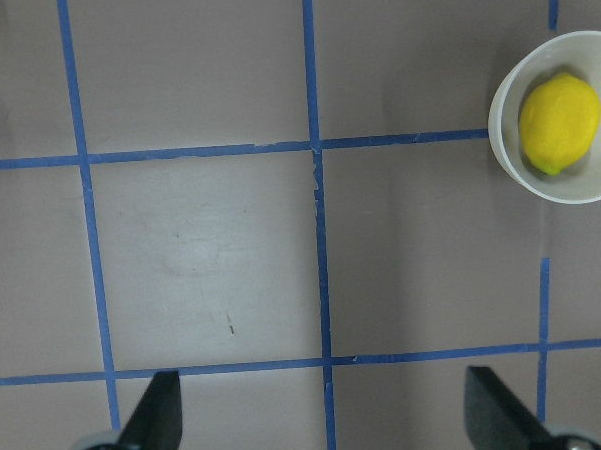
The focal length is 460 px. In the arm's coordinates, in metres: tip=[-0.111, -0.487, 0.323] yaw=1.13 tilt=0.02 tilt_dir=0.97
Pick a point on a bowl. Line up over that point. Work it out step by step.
Bowl: pixel (573, 52)
Spot straight below the gripper: (291, 230)
Gap right in the picture: about 0.264 m
Gap up in the picture: about 0.167 m
Picture right, in the arm's axes = (cos(yaw), sin(yaw)) = (cos(1.13), sin(1.13)) = (0.427, 0.904)
Picture up, in the arm's axes = (-sin(yaw), cos(yaw)) = (-0.904, 0.427)
Move = gap right * picture right + gap up * picture up = 0.264 * (0.427, 0.904) + 0.167 * (-0.904, 0.427) = (-0.038, 0.310) m
New position = tip + move = (-0.111, -0.487) + (-0.038, 0.310) = (-0.149, -0.177) m
Length of the move = sqrt((-0.038)^2 + 0.310^2) = 0.312 m
Lined up to begin with (within 0.02 m)? 0.312 >= 0.02, so no
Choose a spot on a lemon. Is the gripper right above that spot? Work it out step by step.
Lemon: pixel (559, 112)
Spot straight below the gripper: (291, 230)
Gap right in the picture: about 0.242 m
Gap up in the picture: about 0.110 m
Picture right, in the arm's axes = (cos(yaw), sin(yaw)) = (cos(1.13), sin(1.13)) = (0.427, 0.904)
Picture up, in the arm's axes = (-sin(yaw), cos(yaw)) = (-0.904, 0.427)
Move = gap right * picture right + gap up * picture up = 0.242 * (0.427, 0.904) + 0.110 * (-0.904, 0.427) = (0.004, 0.266) m
New position = tip + move = (-0.111, -0.487) + (0.004, 0.266) = (-0.107, -0.221) m
Length of the move = sqrt(0.004^2 + 0.266^2) = 0.266 m
Lined up (within 0.02 m)? 0.266 >= 0.02, so no
